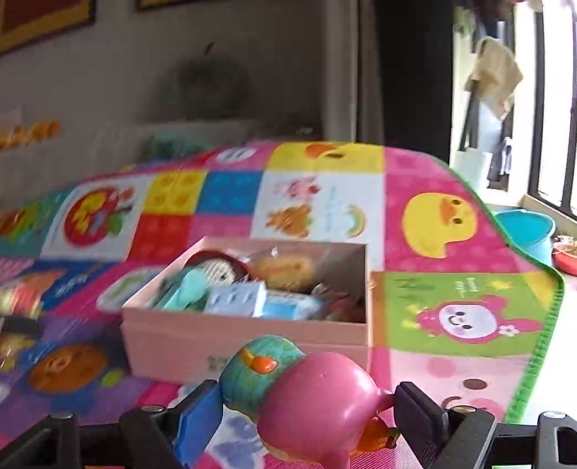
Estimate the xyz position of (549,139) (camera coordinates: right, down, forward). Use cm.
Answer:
(229.7, -92.6, 308.7)

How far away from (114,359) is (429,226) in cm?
46.8

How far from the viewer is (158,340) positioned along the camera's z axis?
307mm

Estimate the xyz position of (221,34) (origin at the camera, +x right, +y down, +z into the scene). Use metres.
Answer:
(-0.261, -0.779, 1.445)

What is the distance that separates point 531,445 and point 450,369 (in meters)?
0.286

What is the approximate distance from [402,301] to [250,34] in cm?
130.9

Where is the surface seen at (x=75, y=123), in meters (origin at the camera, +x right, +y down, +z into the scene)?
(-0.936, -0.515, 1.608)

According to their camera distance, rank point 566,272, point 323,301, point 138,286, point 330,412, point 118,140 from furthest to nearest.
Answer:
point 566,272 → point 118,140 → point 138,286 → point 323,301 → point 330,412

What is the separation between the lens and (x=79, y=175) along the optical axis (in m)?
1.418

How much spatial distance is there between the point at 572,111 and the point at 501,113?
186.1cm

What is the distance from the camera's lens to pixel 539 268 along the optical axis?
502mm

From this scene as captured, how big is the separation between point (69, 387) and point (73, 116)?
1.650 m

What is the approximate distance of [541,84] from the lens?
3110 millimetres

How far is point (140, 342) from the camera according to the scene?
1.020ft

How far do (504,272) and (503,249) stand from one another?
0.058 meters

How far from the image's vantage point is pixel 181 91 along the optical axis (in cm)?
142.9

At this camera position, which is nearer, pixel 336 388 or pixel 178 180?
pixel 336 388

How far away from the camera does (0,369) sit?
1.048 ft

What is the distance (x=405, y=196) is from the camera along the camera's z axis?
2.060 feet

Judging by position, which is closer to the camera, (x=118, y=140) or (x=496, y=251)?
(x=496, y=251)

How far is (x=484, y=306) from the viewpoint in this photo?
0.439m

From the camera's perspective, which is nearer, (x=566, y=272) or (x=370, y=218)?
(x=370, y=218)

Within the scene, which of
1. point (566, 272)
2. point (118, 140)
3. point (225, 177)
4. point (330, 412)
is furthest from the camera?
point (566, 272)
